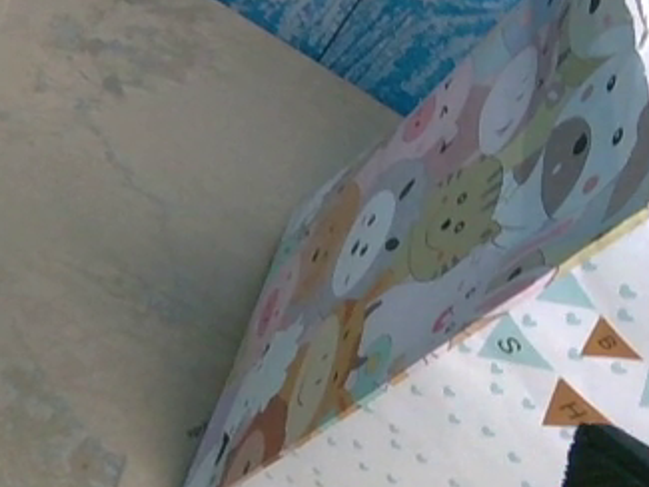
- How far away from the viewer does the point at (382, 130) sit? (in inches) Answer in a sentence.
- The z-distance from the camera to the point at (382, 130) is 24.1 in.
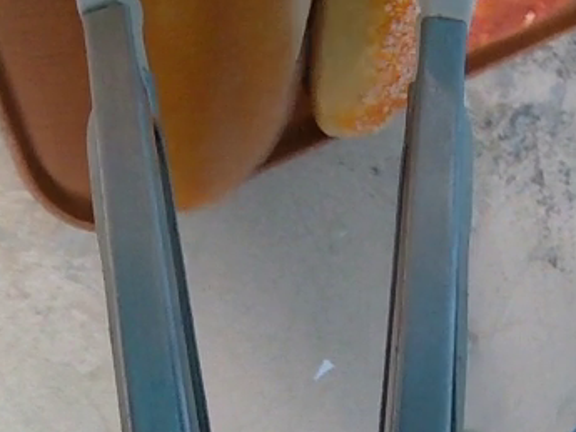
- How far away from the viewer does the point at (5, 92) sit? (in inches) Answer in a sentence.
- The z-distance from the camera to the point at (5, 92) is 7.8 in.
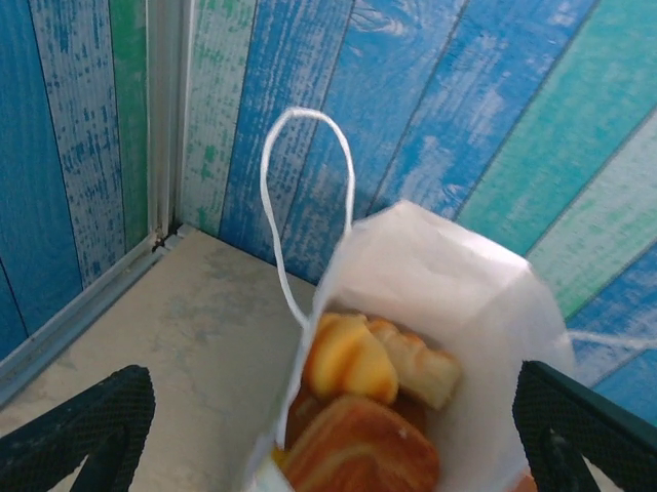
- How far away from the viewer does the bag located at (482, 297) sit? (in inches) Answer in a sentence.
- The z-distance from the camera to the bag located at (482, 297) is 13.1 in.
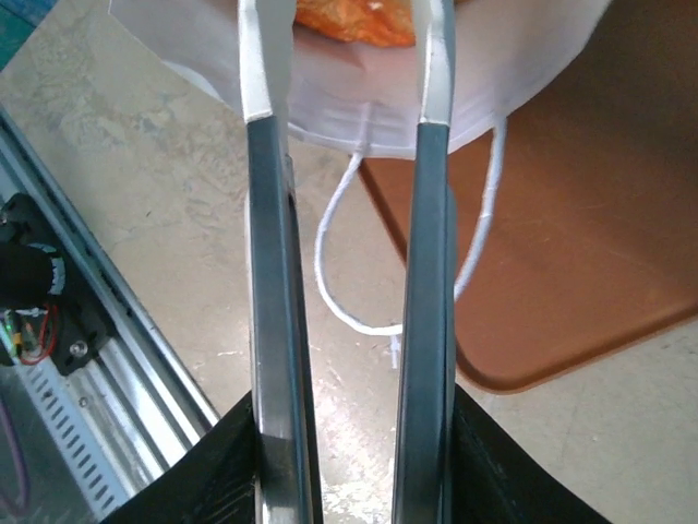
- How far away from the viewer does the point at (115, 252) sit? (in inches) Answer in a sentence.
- The z-distance from the camera to the point at (115, 252) is 16.2 in.
